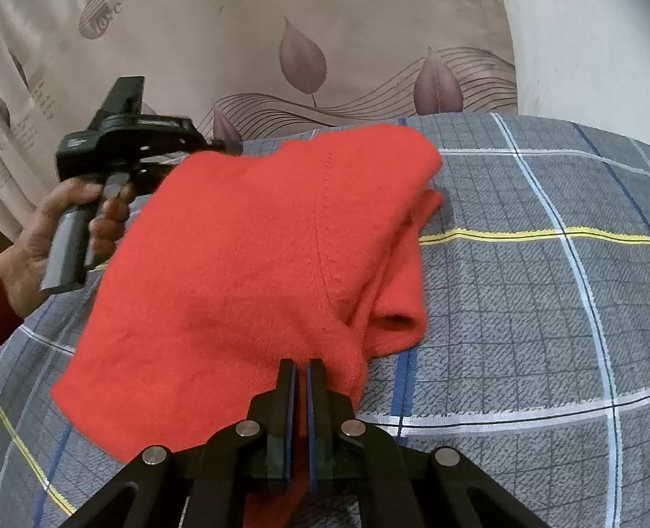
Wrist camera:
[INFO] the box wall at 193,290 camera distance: Can't see any box wall
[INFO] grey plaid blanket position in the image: 527,302
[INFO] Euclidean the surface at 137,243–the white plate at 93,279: Not in the image
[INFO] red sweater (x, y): 247,263
